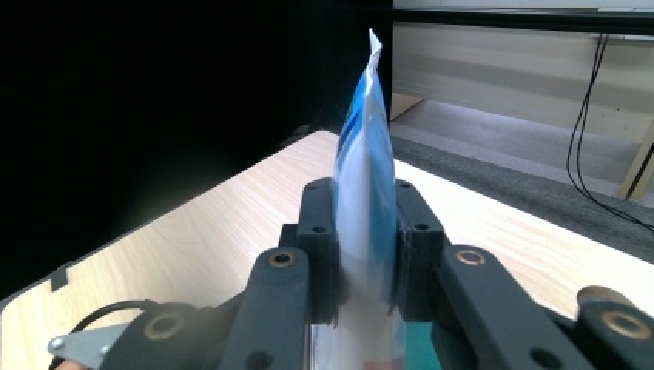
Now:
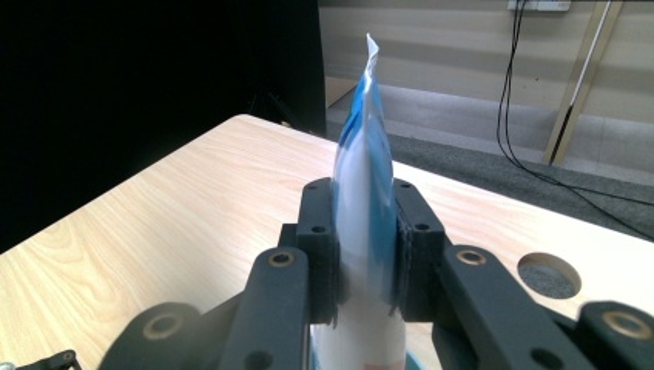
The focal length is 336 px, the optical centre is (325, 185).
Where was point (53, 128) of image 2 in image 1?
[157, 128]
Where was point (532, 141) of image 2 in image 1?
[608, 172]
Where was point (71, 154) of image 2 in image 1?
[168, 151]
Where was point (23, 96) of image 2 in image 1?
[140, 100]
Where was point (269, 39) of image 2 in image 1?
[342, 56]
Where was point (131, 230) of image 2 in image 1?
[234, 224]
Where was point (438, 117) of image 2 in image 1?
[503, 140]
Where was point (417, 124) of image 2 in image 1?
[480, 144]
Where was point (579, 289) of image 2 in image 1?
hidden
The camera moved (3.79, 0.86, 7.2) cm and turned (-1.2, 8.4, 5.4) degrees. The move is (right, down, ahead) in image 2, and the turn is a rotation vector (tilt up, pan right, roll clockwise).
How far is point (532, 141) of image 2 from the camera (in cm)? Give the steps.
Same point in image 1: (608, 172)
Lens distortion: small
Corrected for the turn = (608, 172) rotated by (1.2, -8.4, -5.4) degrees = (531, 145)
Shift in y = 145 - 141 = 4 px, too small to triangulate
Depth by eye: about 146.0 cm
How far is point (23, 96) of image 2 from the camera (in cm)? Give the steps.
Same point in image 1: (140, 100)
Lens distortion: small
Corrected for the turn = (140, 100) rotated by (1.2, -8.4, -5.4) degrees = (60, 106)
Shift in x = 60 - 23 = 37 px
Pixels from centre = 60 - 325 = -265 px
Depth = (focal length * move right - pixels from centre * move ahead) / shift = (336 * 3.79 - (-265) * 7.2) / 37 = (1273.44 - (-1908)) / 37 = 3181.44 / 37 = 86.0 cm
